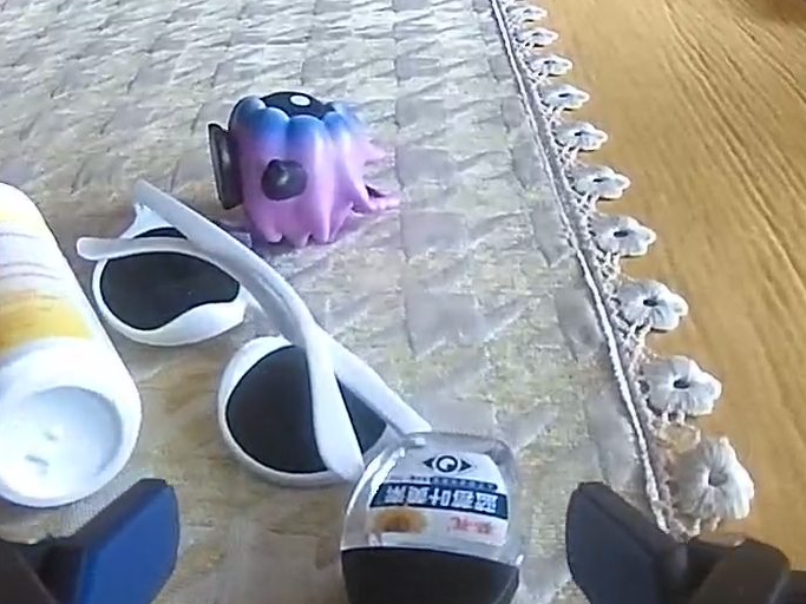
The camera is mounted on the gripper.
Prompt: check: width of the blue-purple knobbly toy < 8 cm? Return a boolean.
Response: true

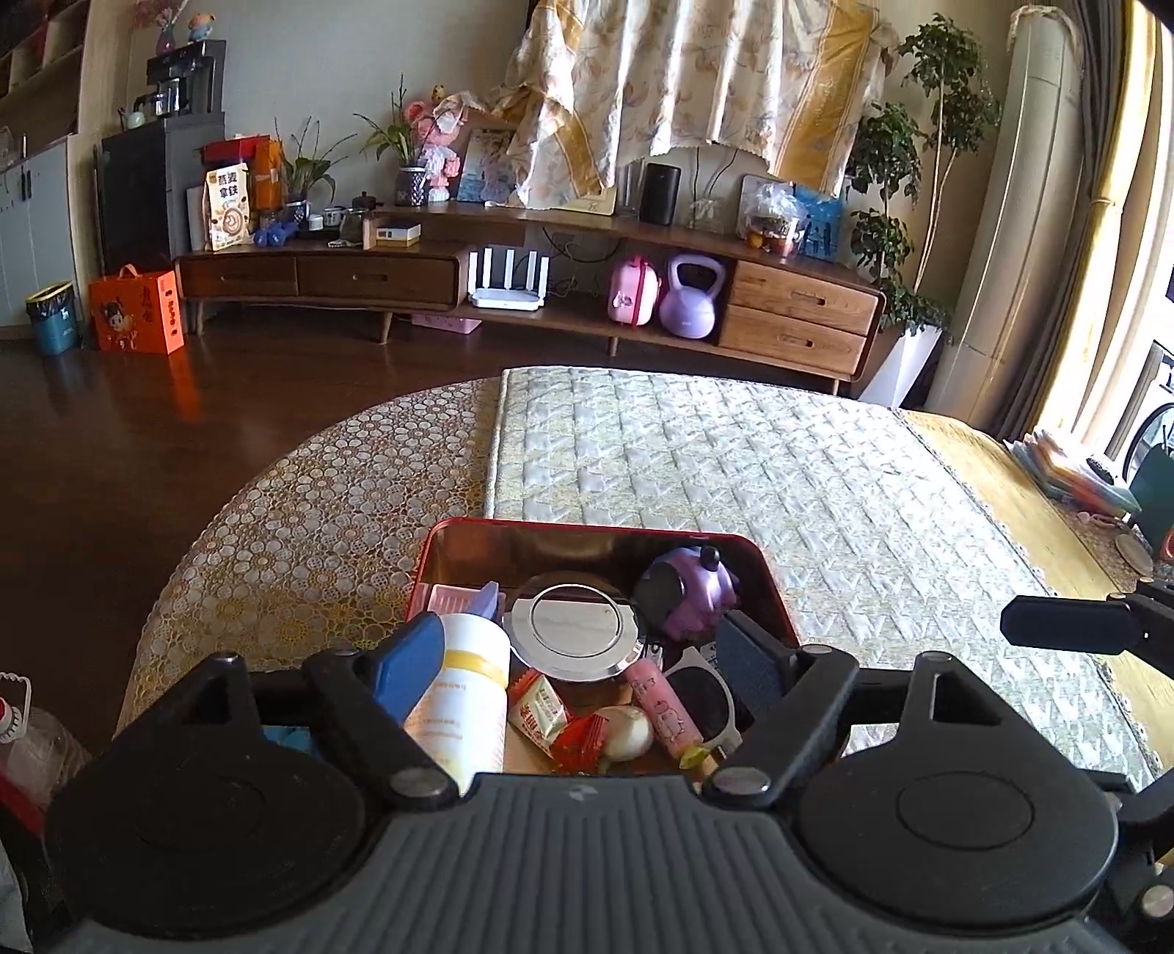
Prompt: check: width of the purple kettlebell at pixel column 687, row 310 < 23 cm? Return a boolean.
Response: true

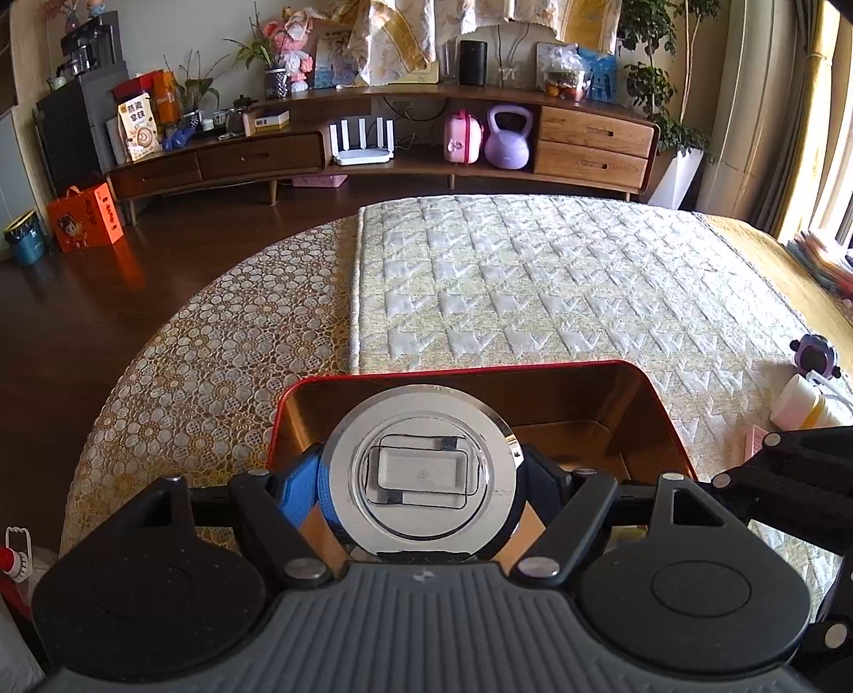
Prompt: check: width of the round metal lid < 10 cm? Return a boolean.
Response: true

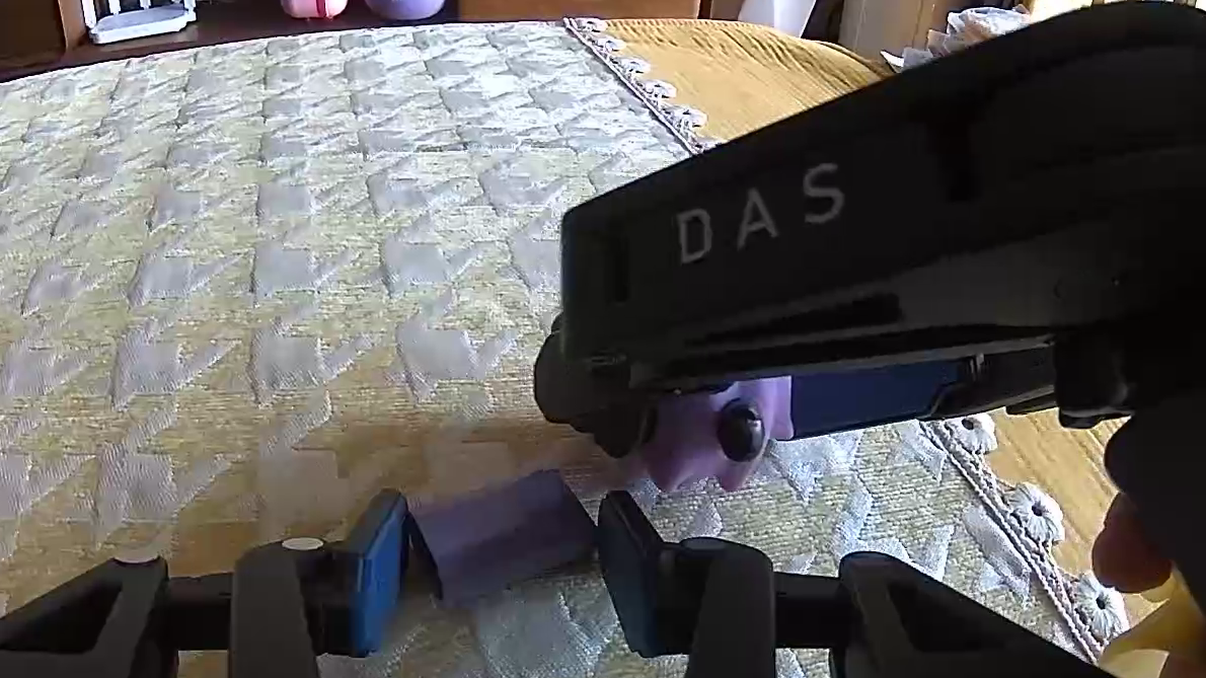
Prompt: check: width of the small purple block at pixel column 491, row 540 < 3 cm? Return a boolean.
Response: true

